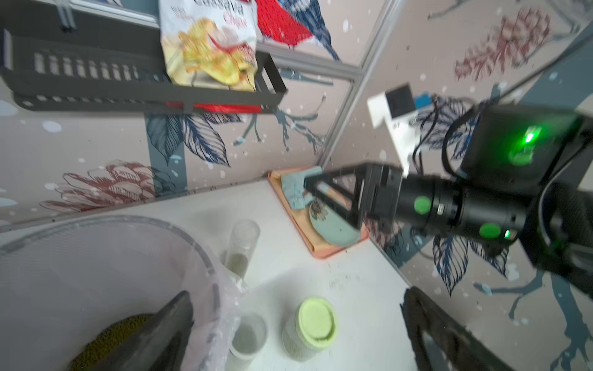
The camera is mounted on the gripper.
depth from camera for pixel (380, 280)
(Unit: centimeters) Just the number.
65.4
What's the z-distance of pixel (89, 71) from the camera in centimeters? Just the number.
32.2
distance camera pixel (465, 162)
(Unit: centimeters) Just the number.
20.0
